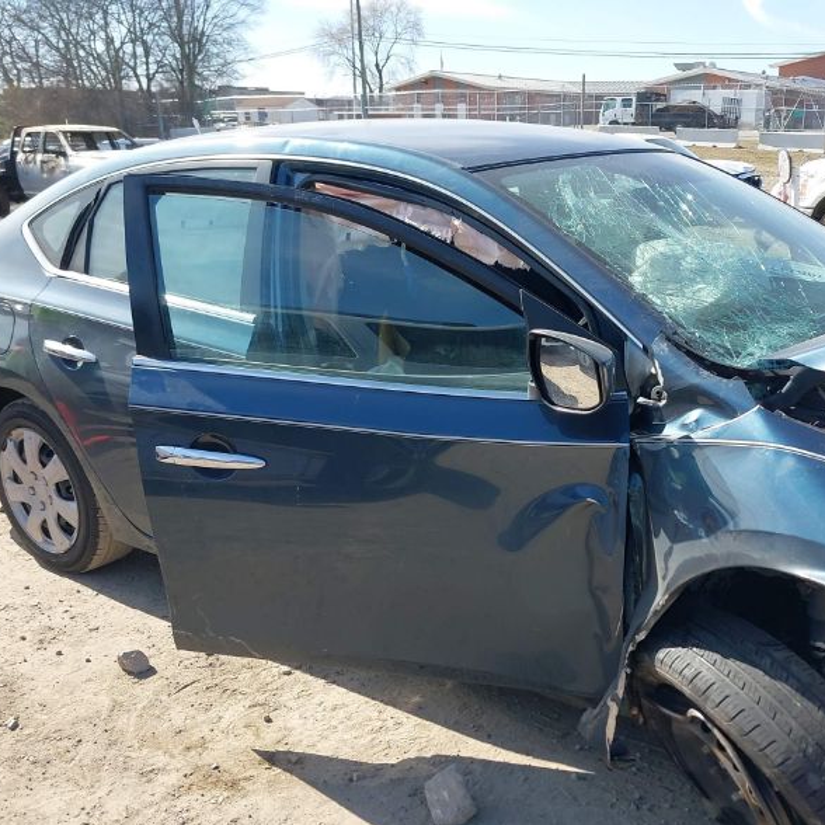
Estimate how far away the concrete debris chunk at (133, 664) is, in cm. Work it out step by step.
Opposite edges: (119, 667), (154, 667)
Physical size ≈ 12.6 cm
Size in the image = 154 - 119 = 35 px
Focal length ≈ 960 px
Distance from the camera = focal length * physical size / size in the image = 960 * 12.6 / 35 = 345.6 cm
